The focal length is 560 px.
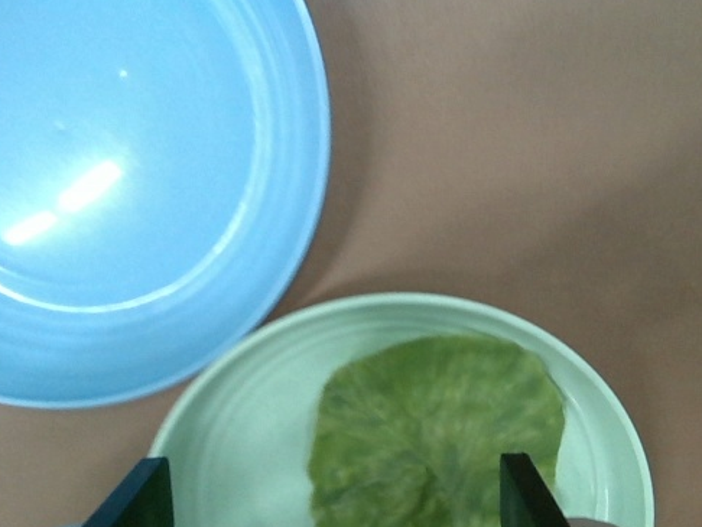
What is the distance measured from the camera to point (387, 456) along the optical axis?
21.4cm

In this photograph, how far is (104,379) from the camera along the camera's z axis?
0.204m

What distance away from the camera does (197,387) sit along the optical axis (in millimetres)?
192

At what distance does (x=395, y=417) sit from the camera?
0.210m

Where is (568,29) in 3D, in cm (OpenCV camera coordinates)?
(7.6, -8.2, 19.1)

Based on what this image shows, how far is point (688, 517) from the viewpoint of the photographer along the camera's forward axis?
23.2 cm

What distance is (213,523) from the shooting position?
22.7cm

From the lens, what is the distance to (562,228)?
0.206 m

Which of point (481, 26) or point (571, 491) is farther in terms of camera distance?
point (571, 491)

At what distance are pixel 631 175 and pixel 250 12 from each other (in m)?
0.147

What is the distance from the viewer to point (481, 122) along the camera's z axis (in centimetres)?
19.9

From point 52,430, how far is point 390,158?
17.6 cm

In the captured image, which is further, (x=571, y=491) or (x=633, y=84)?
(x=571, y=491)

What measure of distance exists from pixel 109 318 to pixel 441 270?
126mm

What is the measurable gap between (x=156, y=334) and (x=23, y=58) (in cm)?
10.7

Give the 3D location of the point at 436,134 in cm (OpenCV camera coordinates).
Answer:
(3.1, -4.6, 20.0)

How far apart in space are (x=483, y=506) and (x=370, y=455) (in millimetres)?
48

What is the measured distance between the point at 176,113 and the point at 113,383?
9.9 cm

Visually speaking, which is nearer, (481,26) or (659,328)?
(481,26)

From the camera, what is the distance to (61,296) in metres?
0.215

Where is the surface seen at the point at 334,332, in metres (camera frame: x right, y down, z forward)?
(-0.006, 0.026, 0.208)
